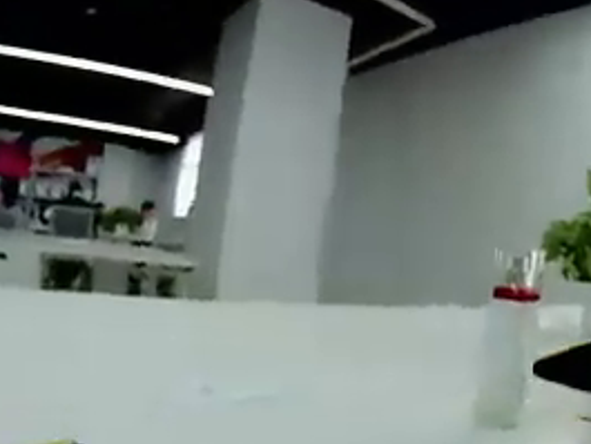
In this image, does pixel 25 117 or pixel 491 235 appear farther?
pixel 25 117

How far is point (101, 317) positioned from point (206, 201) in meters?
2.41

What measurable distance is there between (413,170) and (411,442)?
3.27m

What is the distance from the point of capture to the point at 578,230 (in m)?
0.89

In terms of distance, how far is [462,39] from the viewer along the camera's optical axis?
3.18 metres

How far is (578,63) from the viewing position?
7.496 feet

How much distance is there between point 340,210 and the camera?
13.788 ft

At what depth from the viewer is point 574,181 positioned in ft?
7.43

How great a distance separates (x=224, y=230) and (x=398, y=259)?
1.40 meters

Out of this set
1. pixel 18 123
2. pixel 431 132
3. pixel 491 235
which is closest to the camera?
pixel 491 235

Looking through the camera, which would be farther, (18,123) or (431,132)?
(18,123)

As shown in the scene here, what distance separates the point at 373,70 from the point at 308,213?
1.84m

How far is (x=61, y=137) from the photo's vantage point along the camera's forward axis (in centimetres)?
475.3

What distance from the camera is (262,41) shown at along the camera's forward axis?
2.87m

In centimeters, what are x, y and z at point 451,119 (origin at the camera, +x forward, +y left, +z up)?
(317.6, -110.3, 73.7)

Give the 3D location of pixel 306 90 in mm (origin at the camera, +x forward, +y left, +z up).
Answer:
(3015, -65, 863)

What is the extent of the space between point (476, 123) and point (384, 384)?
285.1 cm

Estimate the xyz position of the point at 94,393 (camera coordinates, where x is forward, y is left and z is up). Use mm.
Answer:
(357, 173, -144)

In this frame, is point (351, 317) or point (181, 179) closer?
point (351, 317)

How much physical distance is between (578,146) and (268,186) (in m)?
1.85

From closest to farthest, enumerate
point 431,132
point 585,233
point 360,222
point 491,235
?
1. point 585,233
2. point 491,235
3. point 431,132
4. point 360,222

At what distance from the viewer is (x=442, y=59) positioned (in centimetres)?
335.4

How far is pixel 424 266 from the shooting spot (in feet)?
10.49
